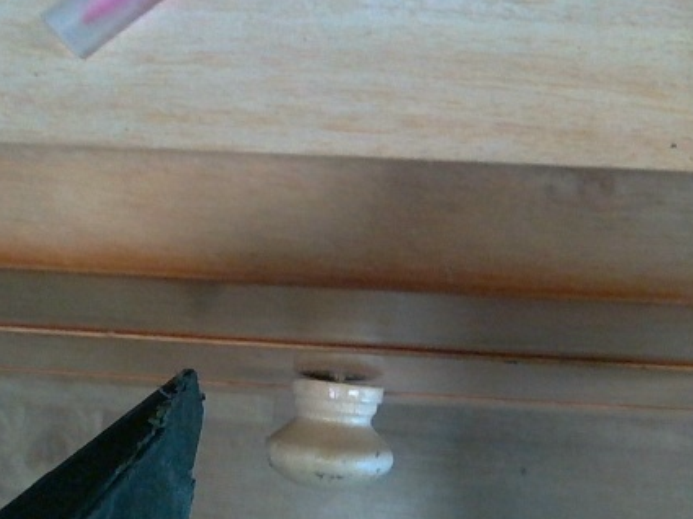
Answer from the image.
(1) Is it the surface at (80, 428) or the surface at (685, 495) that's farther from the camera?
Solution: It's the surface at (80, 428).
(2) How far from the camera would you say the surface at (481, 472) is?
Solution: The camera is 43.1 centimetres from the surface at (481, 472).
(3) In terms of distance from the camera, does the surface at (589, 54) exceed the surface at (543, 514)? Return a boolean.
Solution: false
